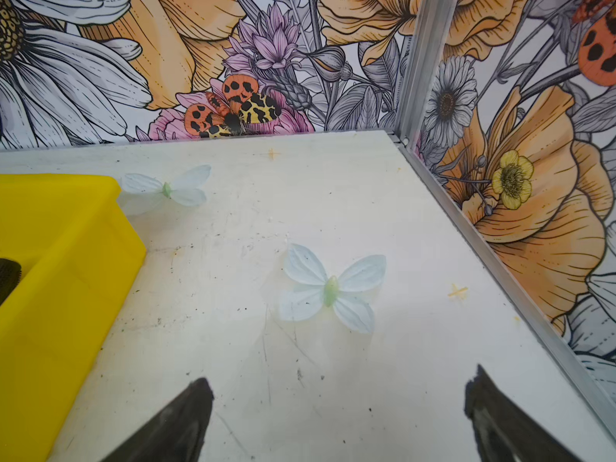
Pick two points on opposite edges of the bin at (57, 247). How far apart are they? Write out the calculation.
Actual size ≈ 16.9 cm
Edges: (61, 174), (61, 427)
Size in pixels = 427 - 174 = 253 px
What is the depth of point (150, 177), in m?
0.323
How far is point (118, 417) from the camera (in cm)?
16.5
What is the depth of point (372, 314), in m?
0.226
